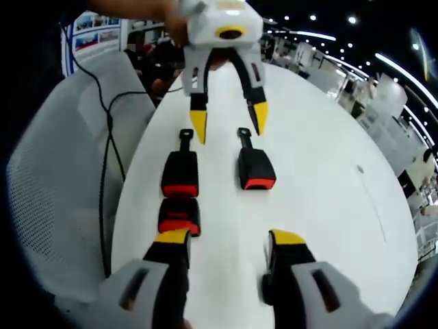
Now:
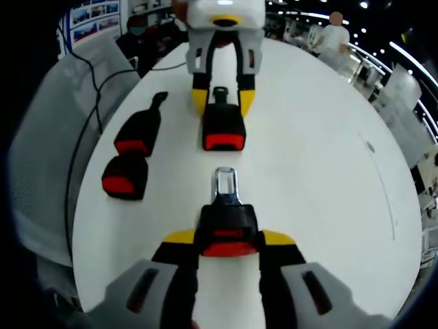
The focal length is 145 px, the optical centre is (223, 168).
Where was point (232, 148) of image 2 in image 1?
[263, 187]
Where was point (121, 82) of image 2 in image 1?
[138, 110]
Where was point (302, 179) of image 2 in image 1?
[312, 205]
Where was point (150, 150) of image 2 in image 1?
[197, 191]
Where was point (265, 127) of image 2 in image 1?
[282, 165]
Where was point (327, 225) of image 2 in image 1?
[332, 236]
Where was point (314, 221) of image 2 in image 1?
[323, 234]
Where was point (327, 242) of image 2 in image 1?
[334, 247]
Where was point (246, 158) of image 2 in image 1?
[274, 194]
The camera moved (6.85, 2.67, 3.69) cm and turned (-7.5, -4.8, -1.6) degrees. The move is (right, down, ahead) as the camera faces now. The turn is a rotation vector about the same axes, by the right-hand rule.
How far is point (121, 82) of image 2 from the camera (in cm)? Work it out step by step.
In image 1: (138, 110)
Lens distortion: too large to triangulate
Depth ≈ 22.9 cm
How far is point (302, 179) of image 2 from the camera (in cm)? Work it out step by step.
In image 1: (312, 205)
Lens distortion: too large to triangulate
Depth ≈ 16.4 cm
